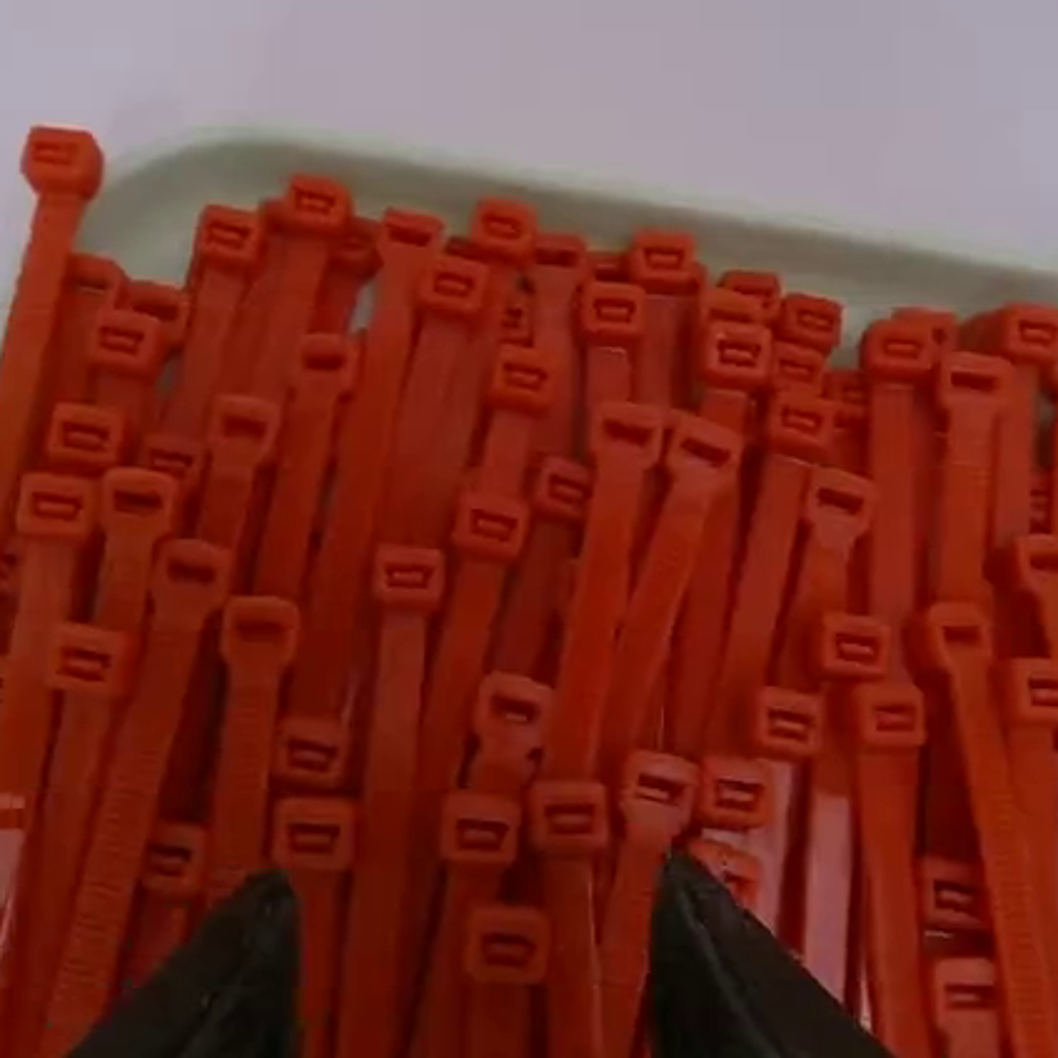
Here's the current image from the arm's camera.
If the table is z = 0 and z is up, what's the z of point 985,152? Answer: 0.0 cm
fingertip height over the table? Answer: 2.9 cm
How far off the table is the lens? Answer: 12.9 cm
